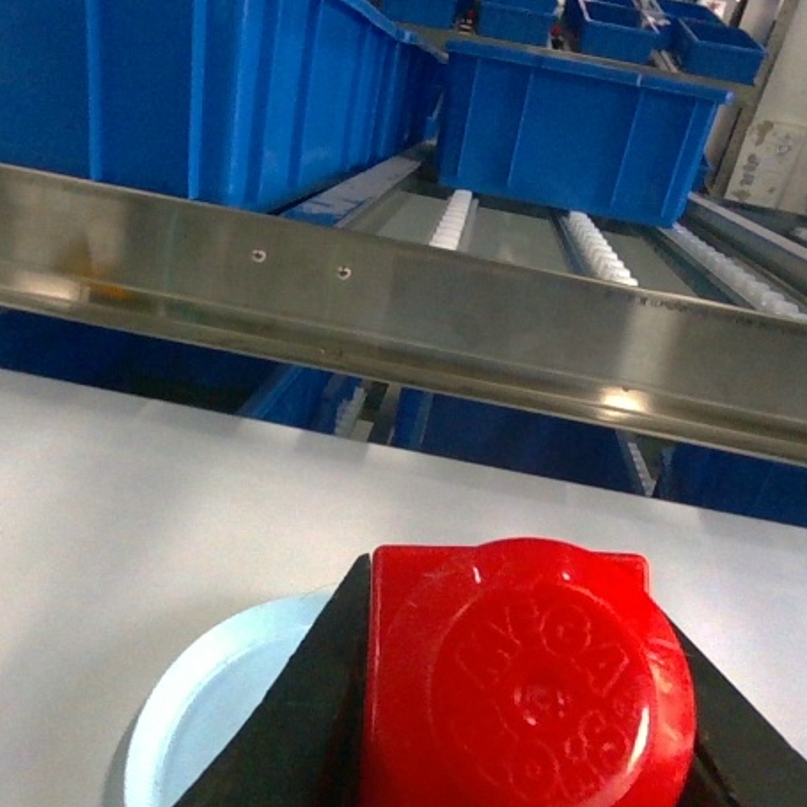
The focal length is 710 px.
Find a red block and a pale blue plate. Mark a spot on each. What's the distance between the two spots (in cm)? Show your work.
Red block: pixel (524, 699), depth ≈ 6.4 cm
Pale blue plate: pixel (215, 708), depth ≈ 35.6 cm
Offset across the image ≈ 16.5 cm
Depth offset = 35.6 - 6.4 = 29.2 cm
Straight-line distance = sqrt(offset across the image^2 + depth offset^2) = sqrt(16.5^2 + 29.2^2) = 33.5 cm
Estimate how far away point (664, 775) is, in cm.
6.3
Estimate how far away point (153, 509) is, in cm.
47.2
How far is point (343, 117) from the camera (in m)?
0.698
